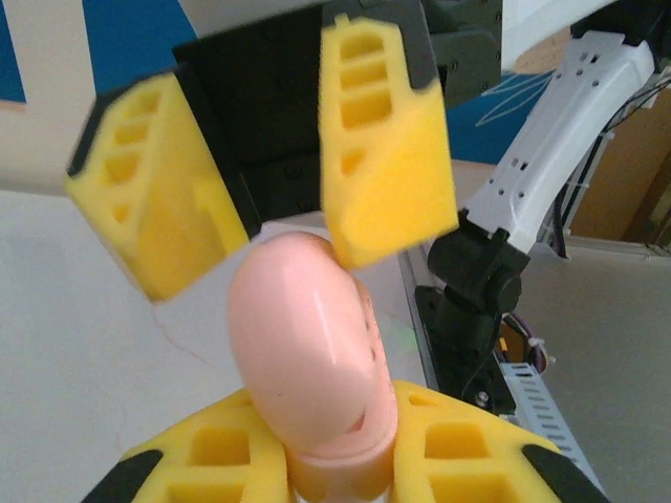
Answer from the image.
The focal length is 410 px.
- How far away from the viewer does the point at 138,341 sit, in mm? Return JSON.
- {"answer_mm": 415}
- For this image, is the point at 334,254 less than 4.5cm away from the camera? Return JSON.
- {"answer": false}
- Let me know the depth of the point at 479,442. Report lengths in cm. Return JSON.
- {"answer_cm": 6.6}
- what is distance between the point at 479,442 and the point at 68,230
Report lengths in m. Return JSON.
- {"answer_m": 0.653}
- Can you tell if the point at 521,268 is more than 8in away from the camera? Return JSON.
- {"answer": true}
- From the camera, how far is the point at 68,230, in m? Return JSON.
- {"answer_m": 0.578}
